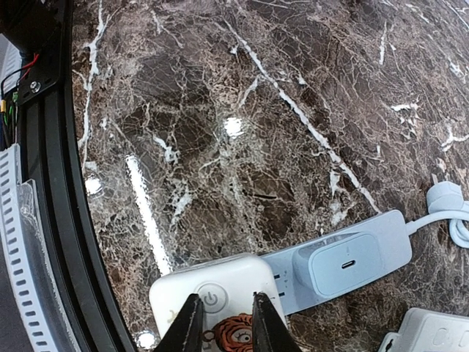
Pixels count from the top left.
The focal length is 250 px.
(1) Would the hand remain short of the pale blue power strip following a 4 cm forward move along its axis? Write 1 for yes and 0 for no.
Solution: 0
(2) Does reaching the pale blue power strip mean moving the hand left or right?
Solution: Right
